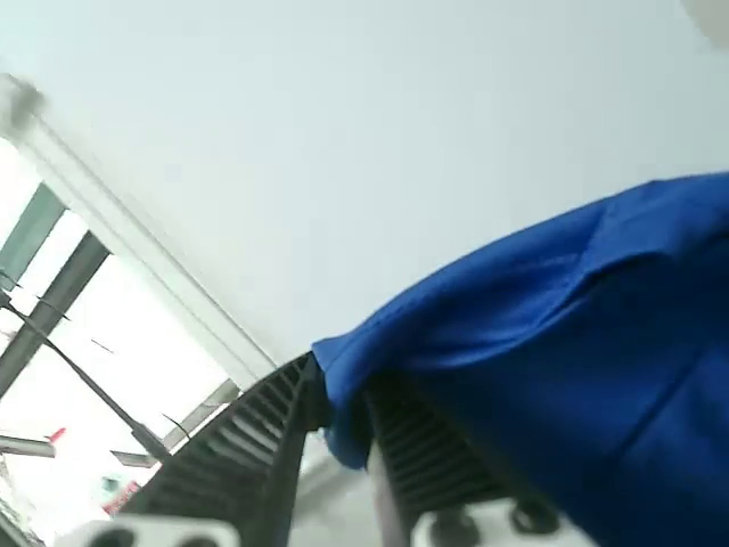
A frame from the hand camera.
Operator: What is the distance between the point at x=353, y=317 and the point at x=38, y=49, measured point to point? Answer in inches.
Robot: 19.2 in
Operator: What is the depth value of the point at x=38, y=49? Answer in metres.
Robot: 0.604 m
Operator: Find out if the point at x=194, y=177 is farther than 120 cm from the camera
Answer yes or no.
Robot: no
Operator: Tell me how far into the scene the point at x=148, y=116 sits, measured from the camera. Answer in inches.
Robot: 23.4 in
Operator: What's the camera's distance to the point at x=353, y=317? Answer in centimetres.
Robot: 58.7 cm
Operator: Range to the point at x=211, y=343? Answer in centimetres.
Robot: 62.2 cm
